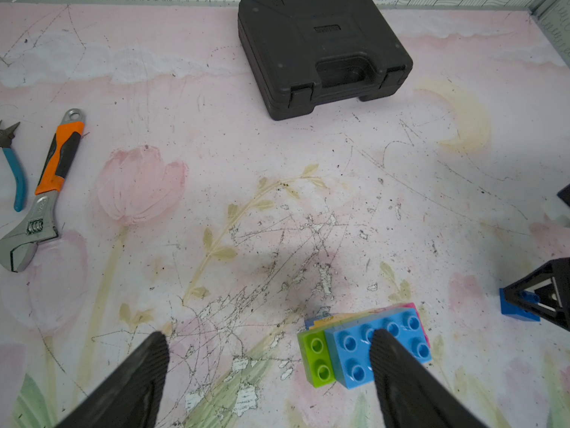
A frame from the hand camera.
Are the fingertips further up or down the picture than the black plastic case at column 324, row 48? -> down
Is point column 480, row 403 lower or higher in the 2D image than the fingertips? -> lower
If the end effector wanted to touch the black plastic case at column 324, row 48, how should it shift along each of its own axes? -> right by 0.081 metres / up by 0.109 metres / forward by 0.362 metres
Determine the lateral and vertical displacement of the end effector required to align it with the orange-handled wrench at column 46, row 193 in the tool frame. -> left by 0.264 metres / down by 0.038 metres
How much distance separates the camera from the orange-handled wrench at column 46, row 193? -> 0.300 metres
